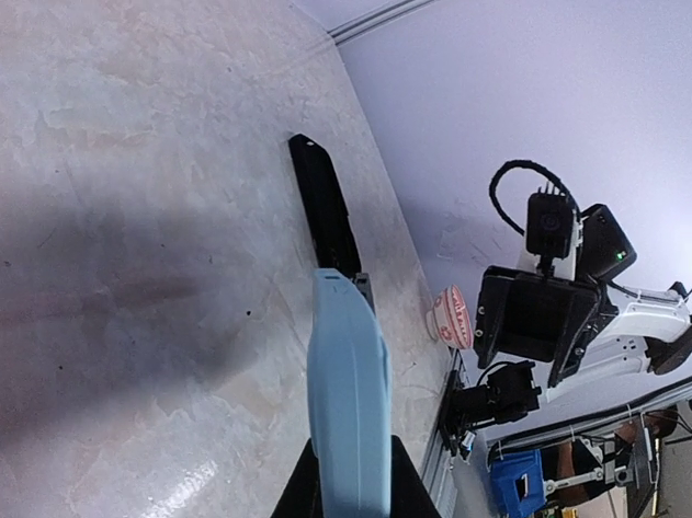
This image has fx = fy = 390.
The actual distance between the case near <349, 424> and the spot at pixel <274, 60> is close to 44.3 centimetres.
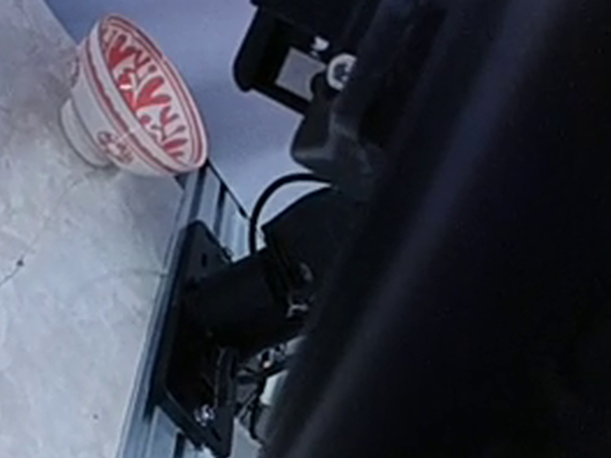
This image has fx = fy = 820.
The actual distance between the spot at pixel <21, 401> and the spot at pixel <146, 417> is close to 10.2 centimetres.
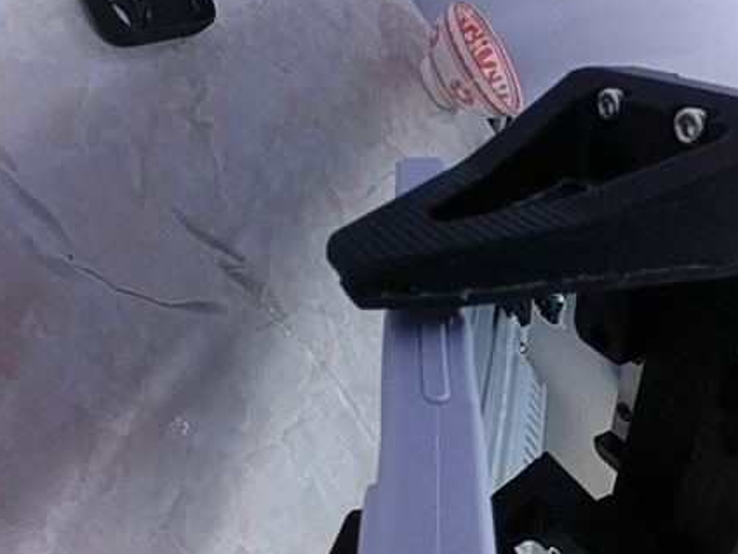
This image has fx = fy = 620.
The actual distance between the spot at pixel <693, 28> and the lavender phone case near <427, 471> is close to 70.5 centimetres.
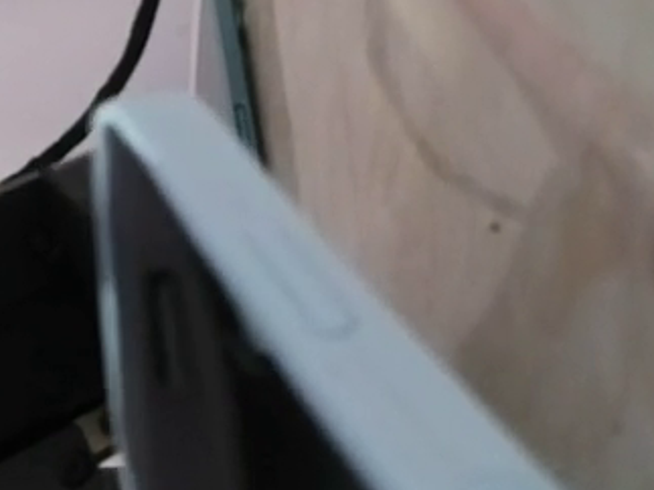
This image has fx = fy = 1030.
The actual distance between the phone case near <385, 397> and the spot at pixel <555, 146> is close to 5.4 centimetres.
